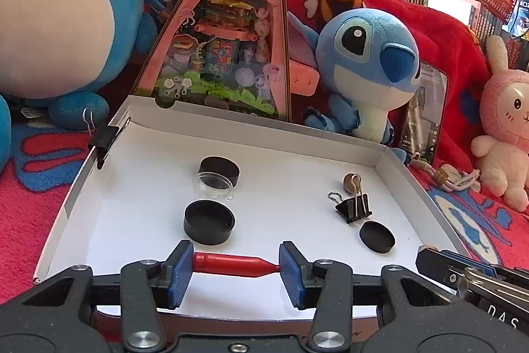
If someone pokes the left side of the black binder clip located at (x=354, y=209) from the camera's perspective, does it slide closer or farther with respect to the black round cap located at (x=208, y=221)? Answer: Farther
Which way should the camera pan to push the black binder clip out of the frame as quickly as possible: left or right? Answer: Left
